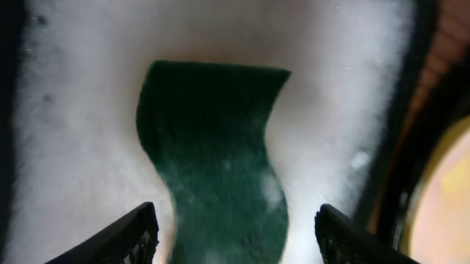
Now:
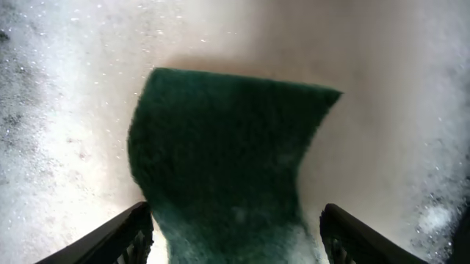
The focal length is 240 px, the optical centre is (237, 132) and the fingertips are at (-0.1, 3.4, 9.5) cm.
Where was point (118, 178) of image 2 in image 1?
[132, 145]
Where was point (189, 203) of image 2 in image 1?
[189, 161]
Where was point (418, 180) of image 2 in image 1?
[351, 136]
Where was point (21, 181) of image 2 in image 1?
[55, 152]
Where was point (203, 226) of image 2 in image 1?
[201, 176]
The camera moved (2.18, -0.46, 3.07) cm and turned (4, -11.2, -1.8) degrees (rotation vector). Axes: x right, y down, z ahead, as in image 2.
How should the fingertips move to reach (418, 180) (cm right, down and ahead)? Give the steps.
Same point in image 1: (351, 136)
Lens distortion: small
Corrected for the turn = (351, 136) rotated by (-4, 11.2, 1.8) degrees = (416, 159)
Shift in y = 159 - 180 = -21 px
Pixels from centre = 159 - 132 = 27 px
Depth = (focal length * move down - pixels from centre * move ahead) / shift = (240 * (-0.46) - 27 * 3.07) / (-21) = (-110.4 - 82.89) / (-21) = -193.29 / (-21) = 9.2 cm
Right of the camera: about 7.1 cm
Down from the camera: about 1.9 cm
Offset = (right, down, depth) - fingertips = (7.1, 1.9, 9.2) - (-0.1, 3.4, 9.5) = (7.2, -1.5, -0.3) cm
Would the fingertips close on that exact spot? no
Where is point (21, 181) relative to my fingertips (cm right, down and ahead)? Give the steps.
Same point in image 1: (55, 152)
Lens distortion: small
Corrected for the turn = (55, 152) rotated by (-4, 11.2, 1.8) degrees = (118, 161)
Shift in x = 118 - 21 = 97 px
Pixels from centre = 118 - 237 = -119 px
Depth = (focal length * move right - pixels from centre * move ahead) / shift = (240 * 2.18 - (-119) * 3.07) / 97 = (523.2 - (-365.33)) / 97 = 888.53 / 97 = 9.2 cm
Right of the camera: about -8.4 cm
Down from the camera: about 1.9 cm
Offset = (right, down, depth) - fingertips = (-8.4, 1.9, 9.2) - (-0.1, 3.4, 9.5) = (-8.3, -1.5, -0.3) cm
Would the fingertips close on that exact spot? no
